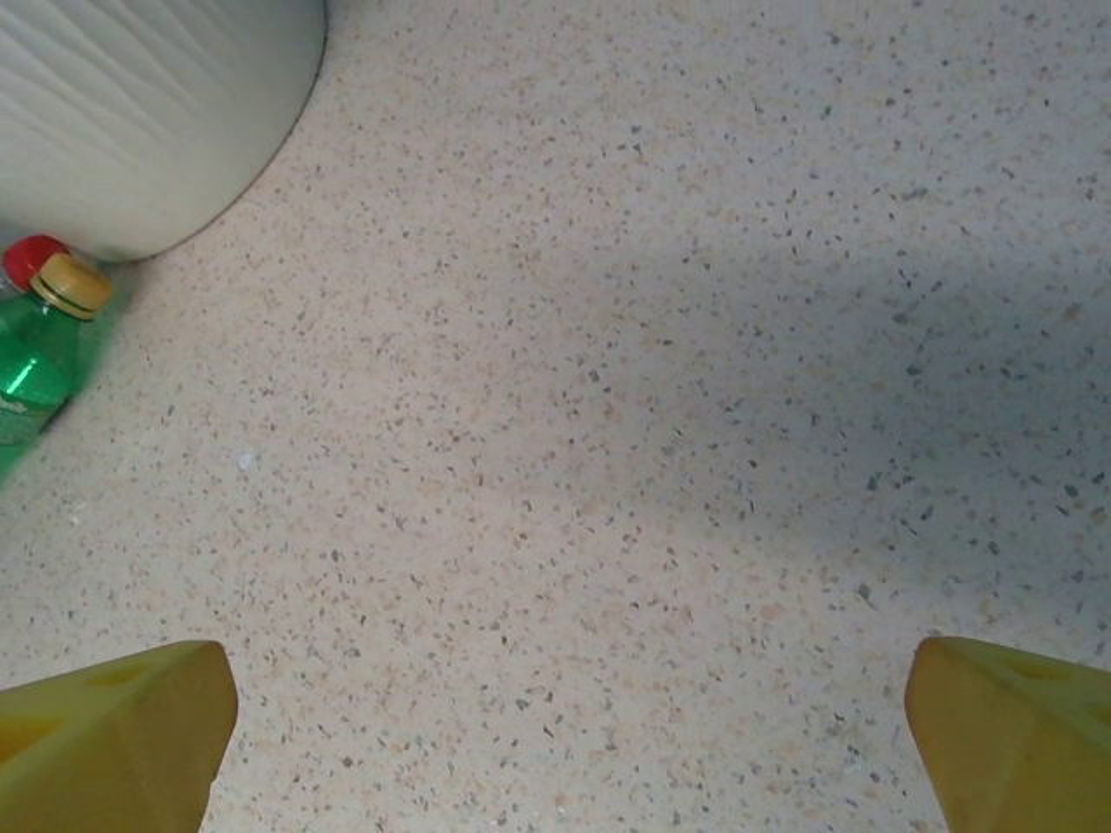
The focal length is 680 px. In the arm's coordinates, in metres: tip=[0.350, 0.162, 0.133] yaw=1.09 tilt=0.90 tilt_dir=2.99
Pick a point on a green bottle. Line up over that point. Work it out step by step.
Green bottle: pixel (32, 370)
Where the gripper would land: (724, 683)
Error right in the image ≈ -0.324 m
Error up in the image ≈ 0.150 m
Image right, in the arm's axes = (cos(yaw), sin(yaw)) = (cos(1.09), sin(1.09)) = (0.462, 0.887)
Image up, in the arm's axes = (-sin(yaw), cos(yaw)) = (-0.887, 0.462)
Move = error right · image right + error up · image up = -0.324 · (0.462, 0.887) + 0.150 · (-0.887, 0.462) = (-0.283, -0.218) m
New position = tip + move = (0.350, 0.162) + (-0.283, -0.218) = (0.067, -0.056) m
Distance to move = √((-0.283)² + (-0.218)²) = 0.357 m
Already lined up (within 0.02 m)? 0.357 ≥ 0.02, so no
